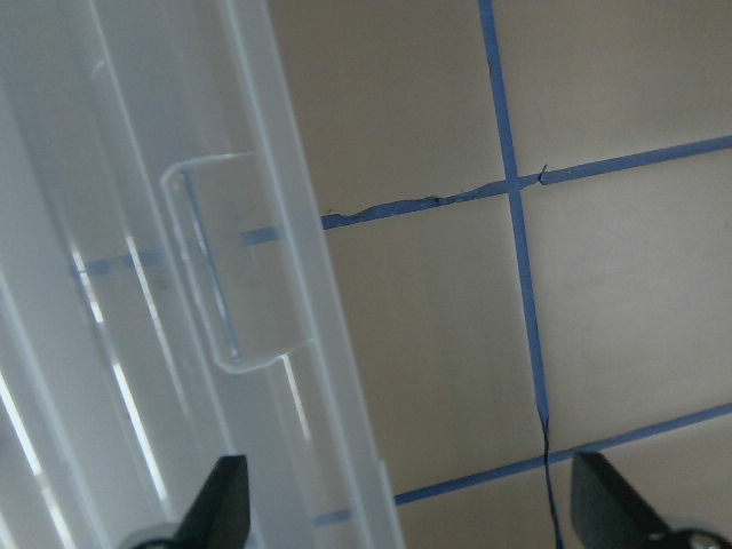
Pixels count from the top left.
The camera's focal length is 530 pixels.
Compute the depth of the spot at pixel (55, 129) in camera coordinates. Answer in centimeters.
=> Roughly 35.1 cm from the viewpoint.
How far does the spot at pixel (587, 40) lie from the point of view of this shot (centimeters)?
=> 39.7 cm.
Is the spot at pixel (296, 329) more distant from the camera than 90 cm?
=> No.
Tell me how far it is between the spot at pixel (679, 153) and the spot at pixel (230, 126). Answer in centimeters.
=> Somewhere around 35.2 cm.
